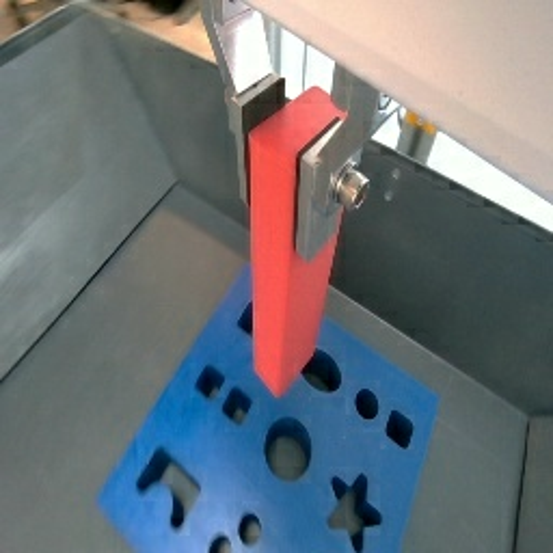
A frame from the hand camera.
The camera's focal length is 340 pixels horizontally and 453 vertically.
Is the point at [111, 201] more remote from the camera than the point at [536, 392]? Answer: Yes
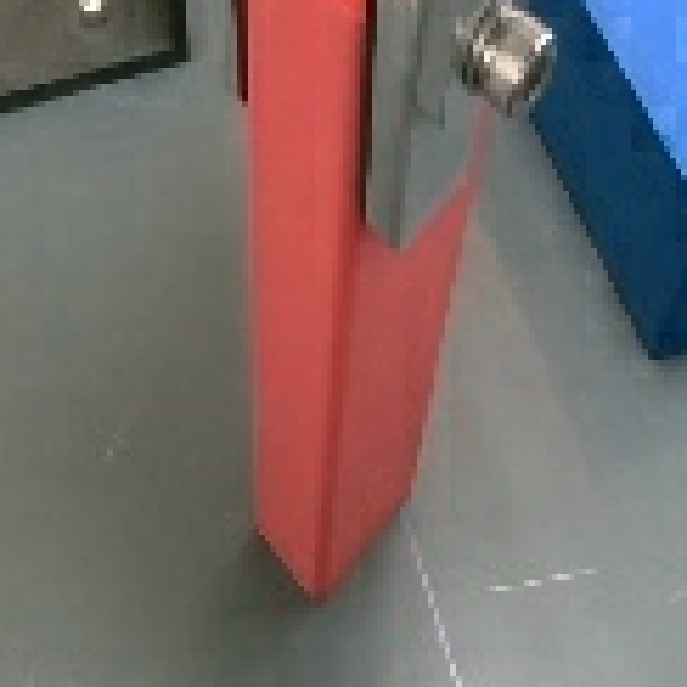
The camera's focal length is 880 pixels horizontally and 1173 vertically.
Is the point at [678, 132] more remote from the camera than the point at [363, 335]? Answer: Yes
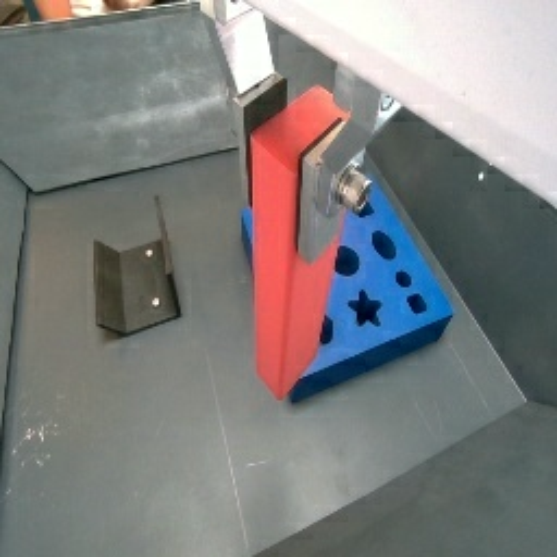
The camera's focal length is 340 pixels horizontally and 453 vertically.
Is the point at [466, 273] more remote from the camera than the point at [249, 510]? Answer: Yes
